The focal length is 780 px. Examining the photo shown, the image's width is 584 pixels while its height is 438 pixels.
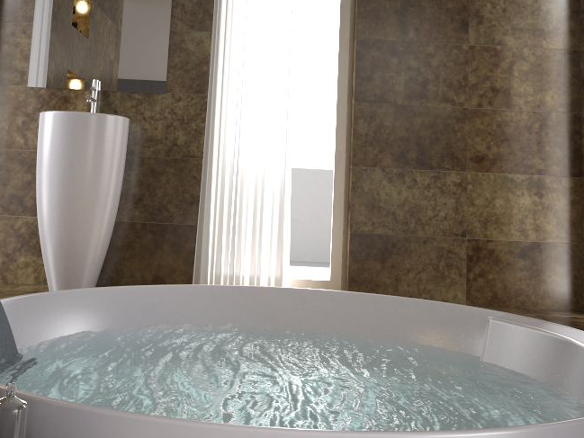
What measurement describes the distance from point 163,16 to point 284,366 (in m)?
2.60

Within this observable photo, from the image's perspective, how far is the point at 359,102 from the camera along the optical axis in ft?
14.1

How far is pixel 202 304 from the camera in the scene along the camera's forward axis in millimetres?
2869

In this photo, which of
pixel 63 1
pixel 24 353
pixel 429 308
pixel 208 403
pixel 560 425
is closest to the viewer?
pixel 560 425

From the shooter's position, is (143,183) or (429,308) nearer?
(429,308)

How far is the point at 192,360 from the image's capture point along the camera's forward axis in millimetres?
2286

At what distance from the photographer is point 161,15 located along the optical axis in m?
4.23

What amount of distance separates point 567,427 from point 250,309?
5.42 ft

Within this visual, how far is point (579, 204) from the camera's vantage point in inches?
172

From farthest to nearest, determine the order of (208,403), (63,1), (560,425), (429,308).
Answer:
(63,1) → (429,308) → (208,403) → (560,425)

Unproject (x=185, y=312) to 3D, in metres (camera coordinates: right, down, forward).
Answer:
(-0.37, 0.32, 2.83)

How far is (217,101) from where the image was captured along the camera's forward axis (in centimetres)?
426

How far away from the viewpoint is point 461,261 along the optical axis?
4.35 metres

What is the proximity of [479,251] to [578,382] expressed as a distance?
225 centimetres

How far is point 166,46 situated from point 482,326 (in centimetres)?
244

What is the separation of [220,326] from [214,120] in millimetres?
1656

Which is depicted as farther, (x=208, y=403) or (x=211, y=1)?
(x=211, y=1)

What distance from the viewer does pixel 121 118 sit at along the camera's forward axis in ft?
12.9

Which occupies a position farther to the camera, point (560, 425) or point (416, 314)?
point (416, 314)

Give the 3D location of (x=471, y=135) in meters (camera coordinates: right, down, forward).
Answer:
(0.99, -0.47, 4.33)

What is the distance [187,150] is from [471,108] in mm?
1596

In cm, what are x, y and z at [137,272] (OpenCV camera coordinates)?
(-83, 28, 429)

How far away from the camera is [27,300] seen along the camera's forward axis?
2.42m
